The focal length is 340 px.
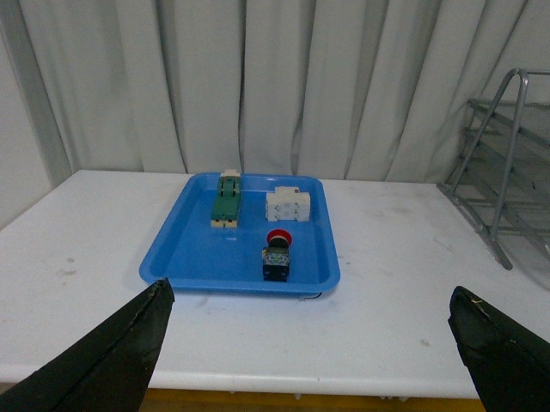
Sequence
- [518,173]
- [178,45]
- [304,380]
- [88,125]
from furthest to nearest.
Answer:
[88,125] → [178,45] → [518,173] → [304,380]

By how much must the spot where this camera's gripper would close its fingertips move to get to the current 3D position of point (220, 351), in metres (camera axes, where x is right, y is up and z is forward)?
(-0.069, -0.134, 0.276)

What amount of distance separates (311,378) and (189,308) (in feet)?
0.564

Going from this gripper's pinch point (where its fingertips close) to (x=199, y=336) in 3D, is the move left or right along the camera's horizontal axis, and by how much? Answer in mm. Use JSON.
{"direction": "left", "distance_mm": 95}

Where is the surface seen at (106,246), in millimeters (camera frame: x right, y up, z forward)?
(-260, -56, 530)

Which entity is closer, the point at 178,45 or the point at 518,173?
the point at 518,173

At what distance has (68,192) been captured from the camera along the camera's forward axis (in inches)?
26.48

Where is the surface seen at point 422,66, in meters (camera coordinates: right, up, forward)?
(0.260, 0.255, 0.599)

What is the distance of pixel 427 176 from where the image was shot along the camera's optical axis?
2.402 ft

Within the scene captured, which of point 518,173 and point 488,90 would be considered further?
point 488,90

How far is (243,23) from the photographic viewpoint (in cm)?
58.1

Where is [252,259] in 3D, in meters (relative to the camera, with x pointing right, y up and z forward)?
(-0.033, -0.072, 0.512)

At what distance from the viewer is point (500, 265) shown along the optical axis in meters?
0.517

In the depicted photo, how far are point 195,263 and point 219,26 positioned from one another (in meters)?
0.396

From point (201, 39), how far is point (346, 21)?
0.248 meters

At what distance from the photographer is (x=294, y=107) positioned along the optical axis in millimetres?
654

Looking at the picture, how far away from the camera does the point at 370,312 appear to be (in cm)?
43.4

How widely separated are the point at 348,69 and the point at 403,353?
471mm

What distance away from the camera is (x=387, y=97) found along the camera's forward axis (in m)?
0.634

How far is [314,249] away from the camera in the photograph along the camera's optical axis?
1.762 ft

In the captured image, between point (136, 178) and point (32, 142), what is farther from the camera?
point (136, 178)

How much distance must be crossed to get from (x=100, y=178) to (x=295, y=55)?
473mm

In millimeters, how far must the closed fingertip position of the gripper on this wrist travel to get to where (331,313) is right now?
352

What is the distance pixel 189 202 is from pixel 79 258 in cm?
19.4

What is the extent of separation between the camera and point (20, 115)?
1.966 feet

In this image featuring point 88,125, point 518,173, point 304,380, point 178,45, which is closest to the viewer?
point 304,380

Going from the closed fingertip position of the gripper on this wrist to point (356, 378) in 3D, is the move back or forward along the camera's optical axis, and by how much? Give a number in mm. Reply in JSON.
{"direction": "forward", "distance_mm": 254}
